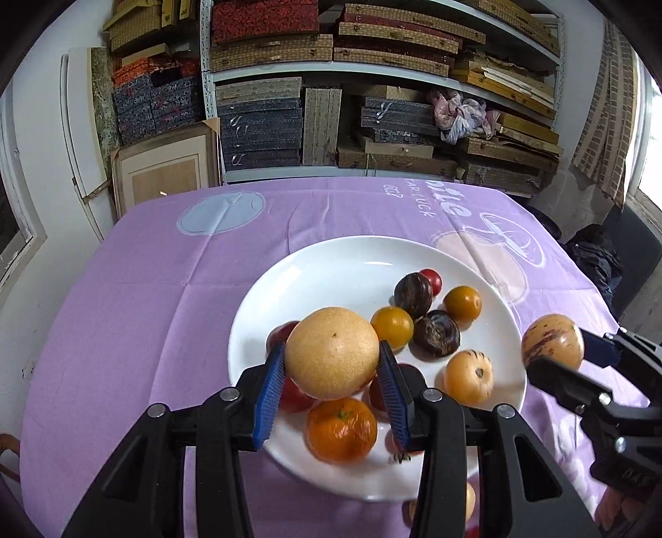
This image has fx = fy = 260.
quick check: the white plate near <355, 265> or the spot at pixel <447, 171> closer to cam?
the white plate near <355, 265>

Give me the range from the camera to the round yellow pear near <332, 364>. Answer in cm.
around 9.7 centimetres

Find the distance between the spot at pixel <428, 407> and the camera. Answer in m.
around 0.071 metres

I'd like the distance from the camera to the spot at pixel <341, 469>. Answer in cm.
around 13.4 centimetres

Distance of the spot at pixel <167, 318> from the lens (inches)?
around 9.5 inches

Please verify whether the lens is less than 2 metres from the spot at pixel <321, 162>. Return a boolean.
true

